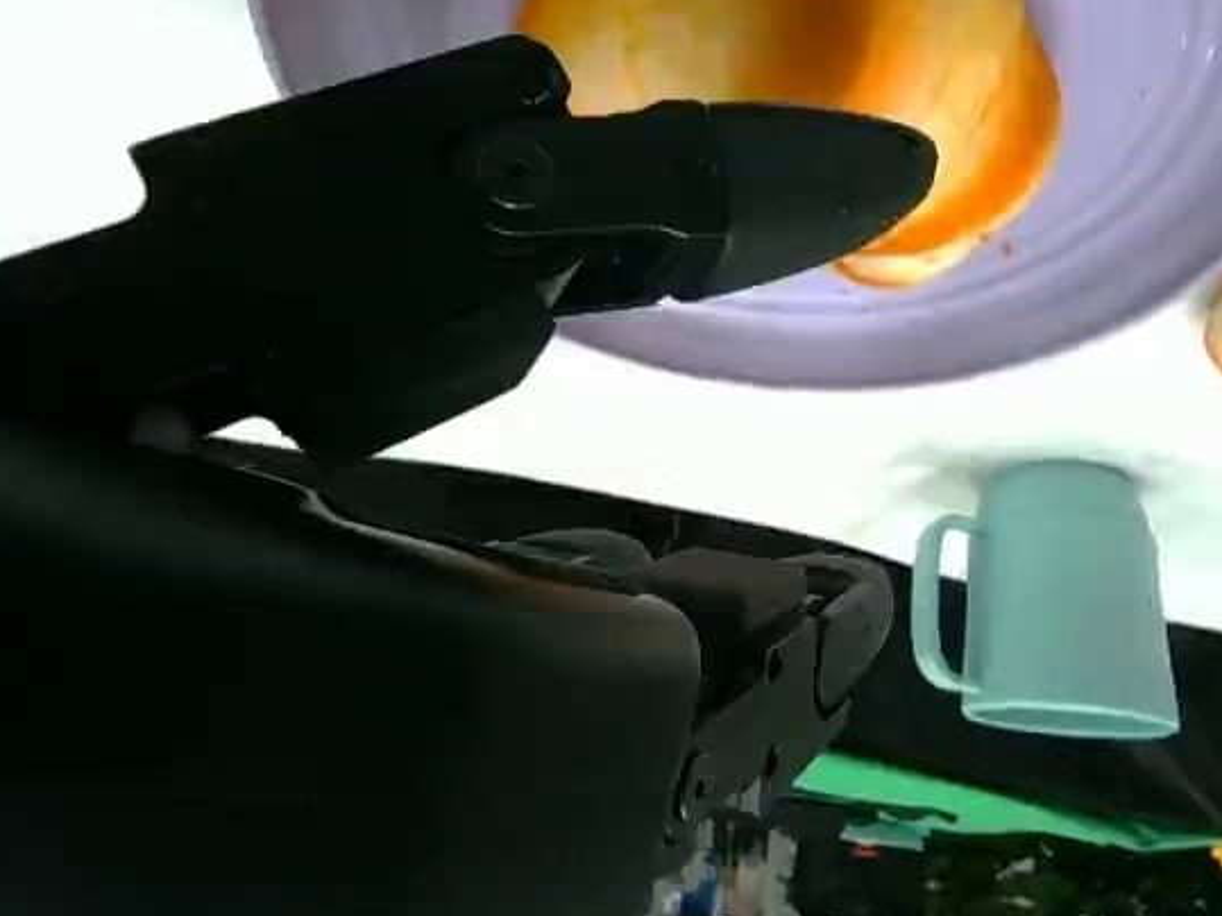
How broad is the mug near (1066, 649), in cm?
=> 9
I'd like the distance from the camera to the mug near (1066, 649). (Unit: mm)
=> 318
